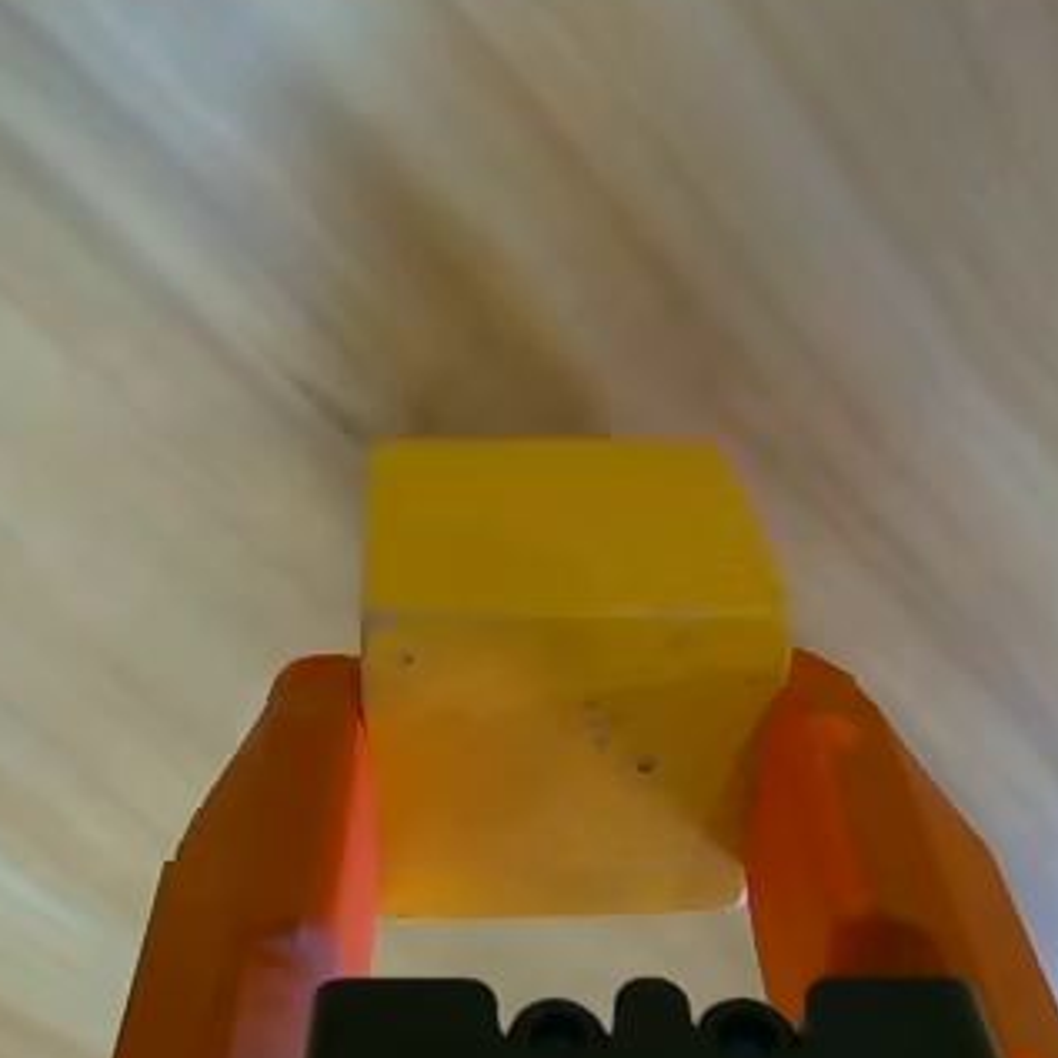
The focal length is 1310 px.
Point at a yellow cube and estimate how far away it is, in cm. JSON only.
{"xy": [575, 609], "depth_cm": 12.3}
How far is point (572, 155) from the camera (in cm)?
14.6
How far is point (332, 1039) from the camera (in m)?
0.079
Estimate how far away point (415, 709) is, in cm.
12.9
